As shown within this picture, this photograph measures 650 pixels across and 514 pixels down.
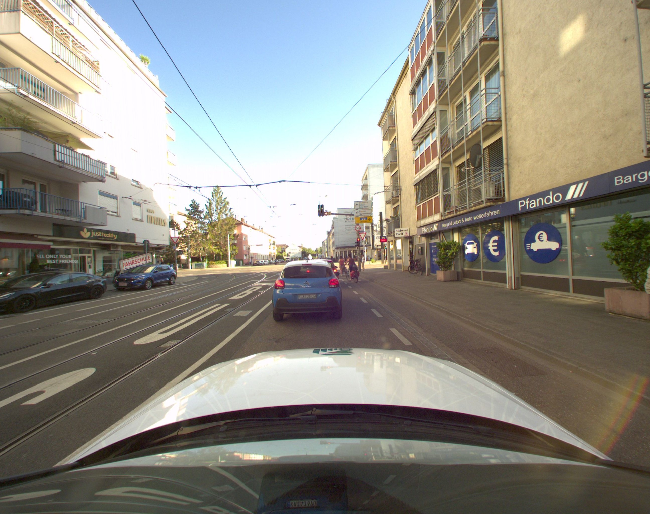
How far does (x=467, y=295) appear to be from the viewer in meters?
7.66

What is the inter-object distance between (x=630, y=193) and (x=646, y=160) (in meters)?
1.91

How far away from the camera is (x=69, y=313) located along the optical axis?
818 cm

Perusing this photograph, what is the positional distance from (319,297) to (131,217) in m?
21.1

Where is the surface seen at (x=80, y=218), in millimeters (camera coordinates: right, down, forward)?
(-15705, -2286, 15343)

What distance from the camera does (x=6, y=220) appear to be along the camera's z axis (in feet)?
38.2

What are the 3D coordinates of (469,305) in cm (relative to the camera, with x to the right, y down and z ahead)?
(368, 130, 641)

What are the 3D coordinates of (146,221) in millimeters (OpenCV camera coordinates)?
(-15915, -2938, 21100)

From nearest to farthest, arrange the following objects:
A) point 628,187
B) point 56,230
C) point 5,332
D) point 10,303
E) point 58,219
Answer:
point 628,187
point 5,332
point 10,303
point 58,219
point 56,230

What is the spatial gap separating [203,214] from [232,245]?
13488mm

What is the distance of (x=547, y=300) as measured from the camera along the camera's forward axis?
6287 millimetres

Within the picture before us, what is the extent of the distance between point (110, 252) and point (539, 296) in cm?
2674

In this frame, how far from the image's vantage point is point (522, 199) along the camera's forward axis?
720 cm

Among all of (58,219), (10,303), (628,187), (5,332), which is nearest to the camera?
(628,187)

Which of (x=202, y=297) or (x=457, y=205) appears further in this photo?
(x=457, y=205)

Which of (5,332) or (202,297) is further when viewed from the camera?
(202,297)

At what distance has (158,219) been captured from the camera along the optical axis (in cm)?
2272

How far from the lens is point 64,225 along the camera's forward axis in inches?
561

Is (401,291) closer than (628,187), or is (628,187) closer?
(628,187)

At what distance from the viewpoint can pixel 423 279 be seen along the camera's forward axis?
12838 mm

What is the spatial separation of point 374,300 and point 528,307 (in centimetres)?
432

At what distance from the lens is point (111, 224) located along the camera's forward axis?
17562mm

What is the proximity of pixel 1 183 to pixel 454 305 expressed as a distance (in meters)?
22.3
